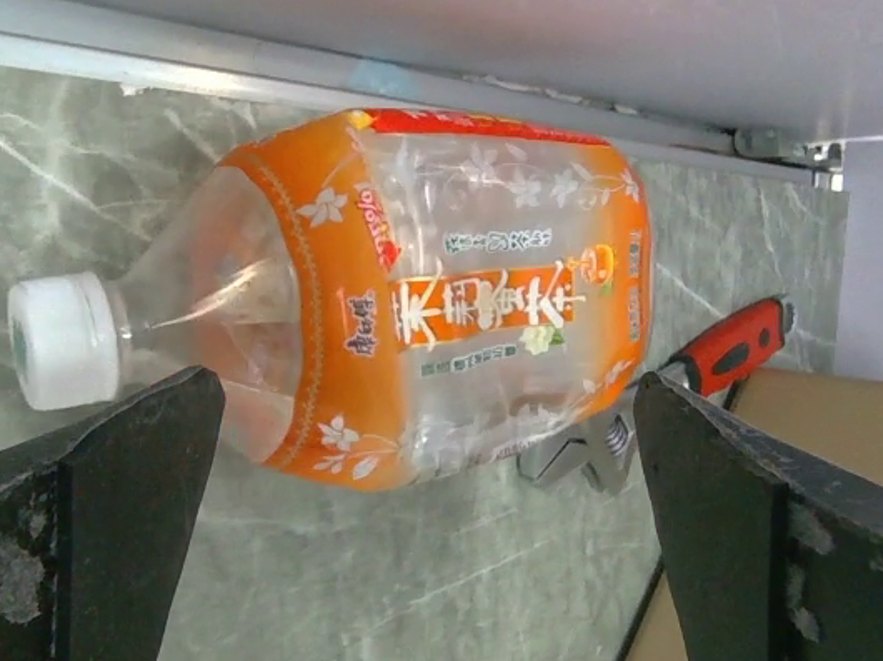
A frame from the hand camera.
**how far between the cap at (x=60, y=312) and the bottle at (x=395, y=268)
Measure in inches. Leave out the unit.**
3.0

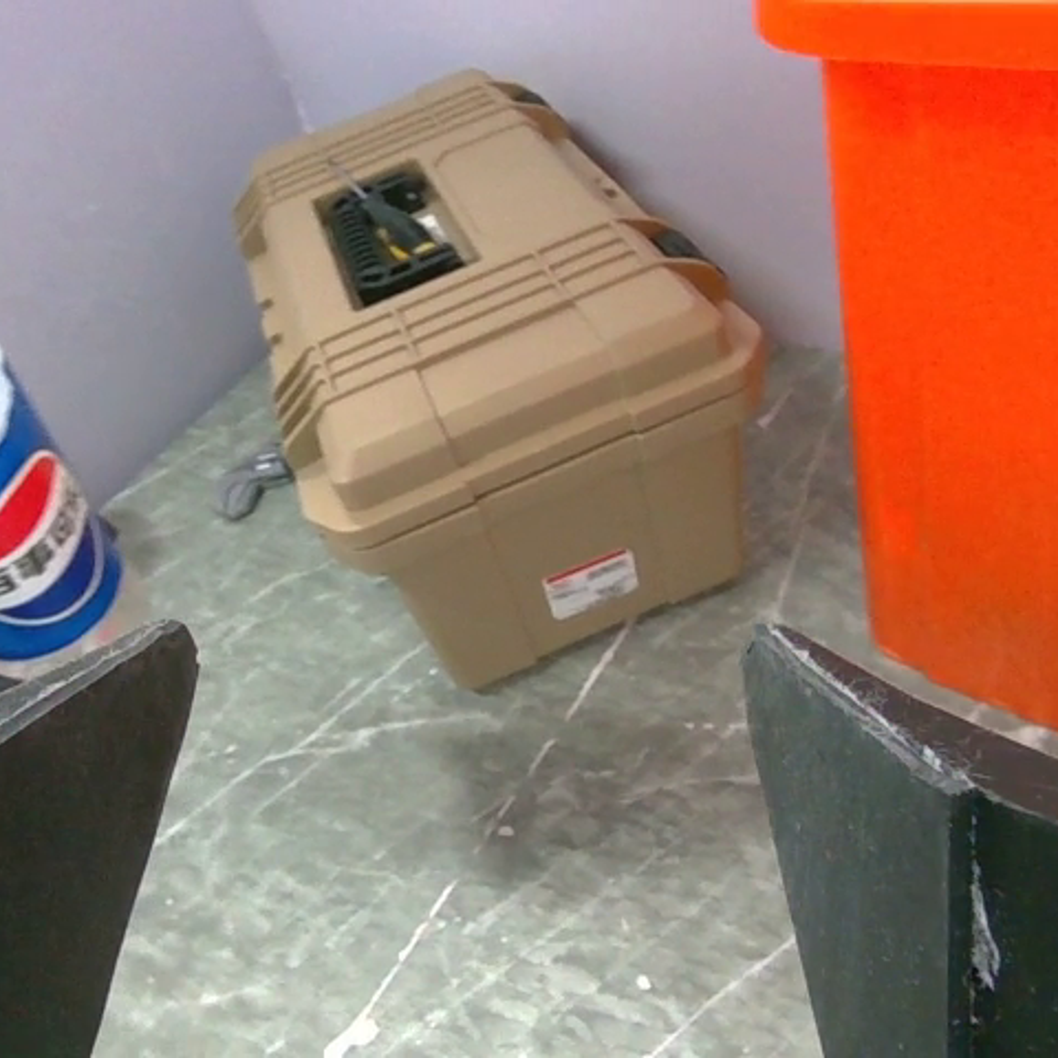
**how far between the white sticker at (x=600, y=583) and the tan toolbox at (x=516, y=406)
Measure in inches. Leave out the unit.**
5.9

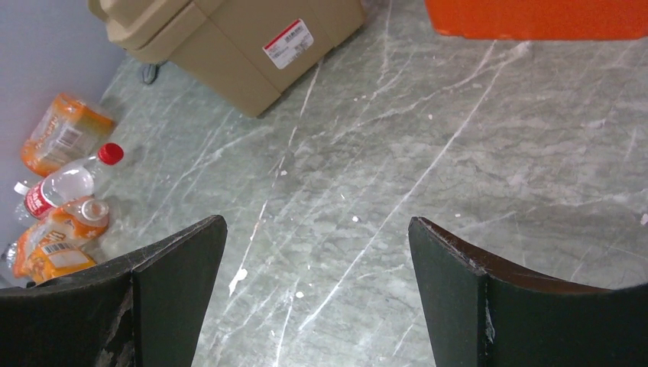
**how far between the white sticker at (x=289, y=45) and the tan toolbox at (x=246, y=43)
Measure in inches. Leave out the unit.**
2.1

